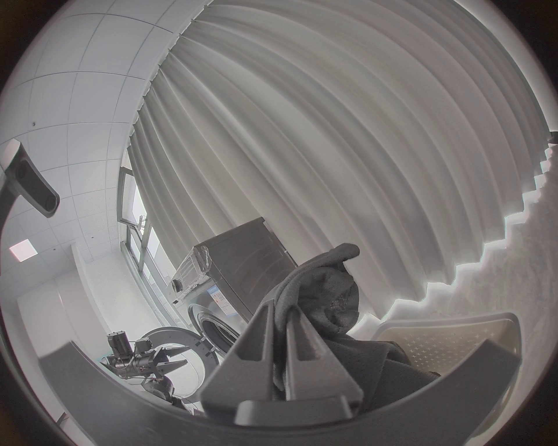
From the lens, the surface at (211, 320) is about 50 centimeters away.
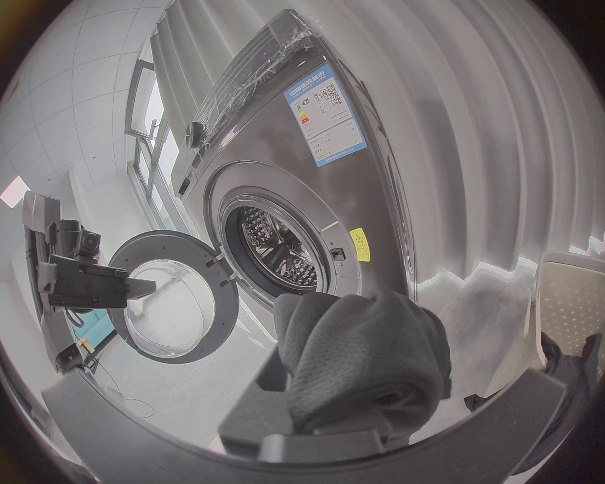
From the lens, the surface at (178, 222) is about 214 centimeters away.
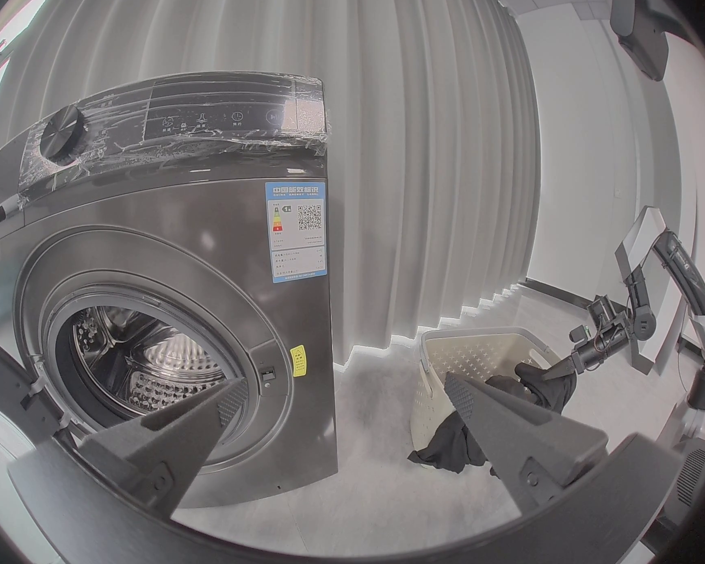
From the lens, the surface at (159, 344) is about 42 centimeters away.
